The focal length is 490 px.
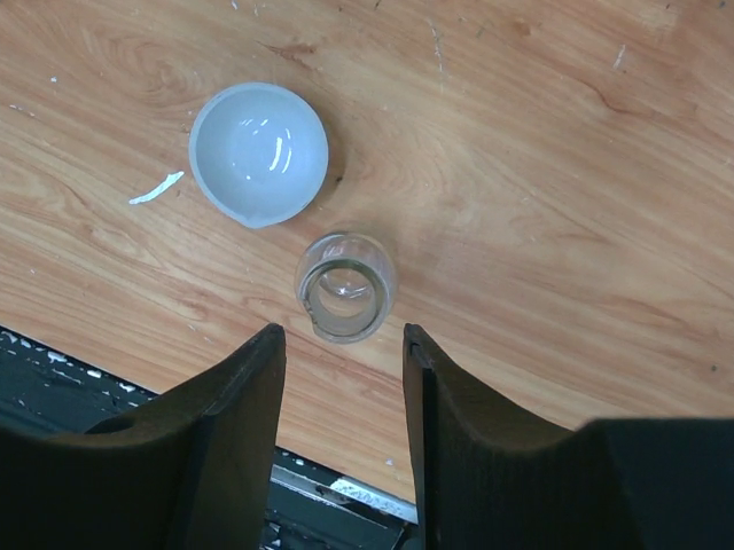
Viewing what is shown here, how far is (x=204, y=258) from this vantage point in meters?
0.265

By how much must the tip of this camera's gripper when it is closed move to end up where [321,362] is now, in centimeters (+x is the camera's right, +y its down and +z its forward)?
(-1.9, 3.1, 12.9)

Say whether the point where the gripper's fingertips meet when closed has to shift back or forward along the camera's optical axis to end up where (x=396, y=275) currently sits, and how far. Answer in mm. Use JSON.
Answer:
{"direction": "forward", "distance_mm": 117}

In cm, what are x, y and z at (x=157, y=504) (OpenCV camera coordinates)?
(-2.6, 2.8, 6.0)

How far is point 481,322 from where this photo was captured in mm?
272

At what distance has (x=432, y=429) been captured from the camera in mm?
95

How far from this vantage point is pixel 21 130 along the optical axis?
25.1 cm

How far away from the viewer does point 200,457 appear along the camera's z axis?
0.075 meters

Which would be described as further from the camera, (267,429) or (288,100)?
(288,100)

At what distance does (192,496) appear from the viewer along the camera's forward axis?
72mm

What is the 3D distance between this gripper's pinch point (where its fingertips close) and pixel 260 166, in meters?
0.123

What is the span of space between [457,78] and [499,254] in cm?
9.3

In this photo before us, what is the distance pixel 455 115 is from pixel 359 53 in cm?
5.7

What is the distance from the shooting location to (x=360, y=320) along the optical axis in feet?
0.627

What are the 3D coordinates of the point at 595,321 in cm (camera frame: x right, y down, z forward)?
(12.6, 2.6, 27.2)

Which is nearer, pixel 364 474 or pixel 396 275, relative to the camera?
pixel 396 275

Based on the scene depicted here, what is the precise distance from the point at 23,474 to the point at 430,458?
0.075 metres

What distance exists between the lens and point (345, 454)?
0.290 m

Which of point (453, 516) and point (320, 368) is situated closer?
point (453, 516)

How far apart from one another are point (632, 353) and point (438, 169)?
5.92 inches

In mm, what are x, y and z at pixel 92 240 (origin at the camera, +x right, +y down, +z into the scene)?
(-148, -19, 264)

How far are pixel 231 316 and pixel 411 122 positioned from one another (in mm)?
142

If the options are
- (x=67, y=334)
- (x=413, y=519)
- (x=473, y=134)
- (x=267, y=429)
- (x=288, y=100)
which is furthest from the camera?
(x=413, y=519)

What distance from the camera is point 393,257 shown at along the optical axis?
0.264m

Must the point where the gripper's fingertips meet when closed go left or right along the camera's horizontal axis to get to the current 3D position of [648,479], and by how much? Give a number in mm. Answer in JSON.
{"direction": "right", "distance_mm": 25}

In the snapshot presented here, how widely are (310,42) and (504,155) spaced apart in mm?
112

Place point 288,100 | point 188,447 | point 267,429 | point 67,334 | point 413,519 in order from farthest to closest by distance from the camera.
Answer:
point 413,519 > point 67,334 > point 288,100 > point 267,429 > point 188,447
